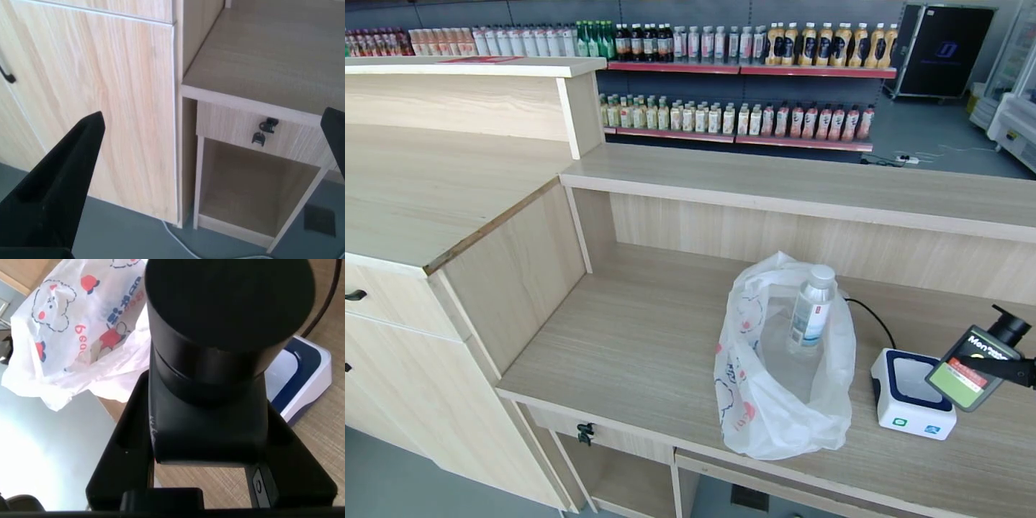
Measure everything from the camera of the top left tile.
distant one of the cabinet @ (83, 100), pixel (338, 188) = pixel (338, 188)
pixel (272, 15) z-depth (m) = 0.655
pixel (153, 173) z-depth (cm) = 74.8
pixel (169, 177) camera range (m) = 0.742
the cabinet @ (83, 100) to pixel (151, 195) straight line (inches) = 14.5
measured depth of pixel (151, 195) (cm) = 85.1
